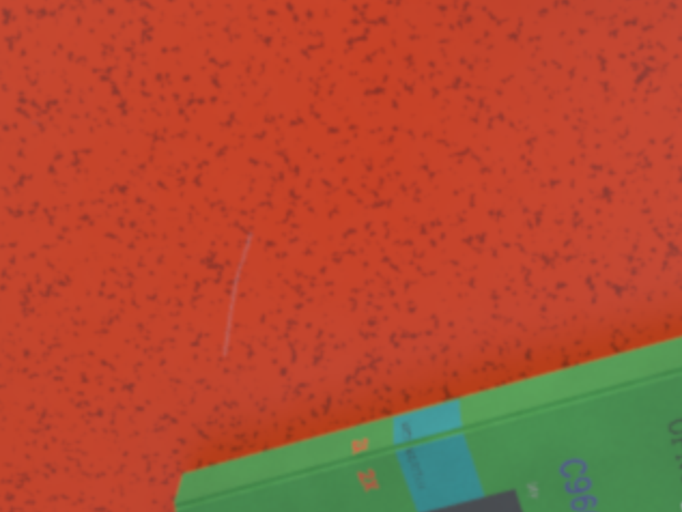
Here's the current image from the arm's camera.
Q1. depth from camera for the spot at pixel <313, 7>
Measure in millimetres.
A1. 198 millimetres.

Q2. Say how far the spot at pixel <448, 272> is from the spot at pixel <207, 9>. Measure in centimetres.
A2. Roughly 6.3 centimetres.

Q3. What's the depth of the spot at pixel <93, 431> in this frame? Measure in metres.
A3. I'd estimate 0.231 metres.

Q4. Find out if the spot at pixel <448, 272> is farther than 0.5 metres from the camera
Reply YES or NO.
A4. NO

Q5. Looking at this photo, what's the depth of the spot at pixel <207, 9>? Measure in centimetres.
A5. Close to 19.9 centimetres.

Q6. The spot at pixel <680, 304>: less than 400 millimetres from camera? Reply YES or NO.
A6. YES

